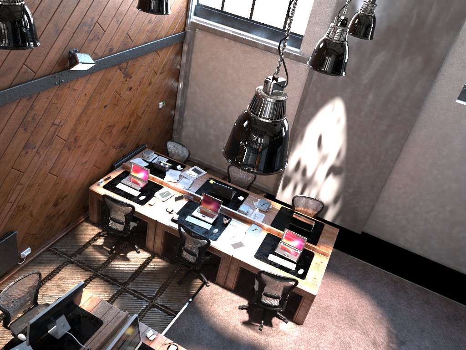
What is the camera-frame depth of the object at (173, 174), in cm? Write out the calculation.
Opposite edges: (166, 172), (179, 176)
Actual size across the view ≈ 25.9 cm
Size in the image = sqrt((179 - 166)^2 + (176 - 172)^2) = 14 px
Focal length ≈ 400 px
Distance from the camera = focal length * actual size / size in the image = 400 * 25.9 / 14 = 740.0 cm
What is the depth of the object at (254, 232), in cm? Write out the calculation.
Opposite edges: (256, 224), (244, 239)
Actual size across the view ≈ 31.8 cm
Size in the image = sqrt((256 - 244)^2 + (239 - 224)^2) = 19 px
Distance from the camera = focal length * actual size / size in the image = 400 * 31.8 / 19 = 669.5 cm
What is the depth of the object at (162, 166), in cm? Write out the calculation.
Opposite edges: (153, 162), (170, 168)
Actual size across the view ≈ 34.7 cm
Size in the image = sqrt((170 - 153)^2 + (168 - 162)^2) = 18 px
Distance from the camera = focal length * actual size / size in the image = 400 * 34.7 / 18 = 771.1 cm
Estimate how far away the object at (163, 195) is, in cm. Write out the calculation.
Opposite edges: (154, 196), (174, 191)
Actual size across the view ≈ 36.8 cm
Size in the image = sqrt((174 - 154)^2 + (196 - 191)^2) = 21 px
Distance from the camera = focal length * actual size / size in the image = 400 * 36.8 / 21 = 701.0 cm
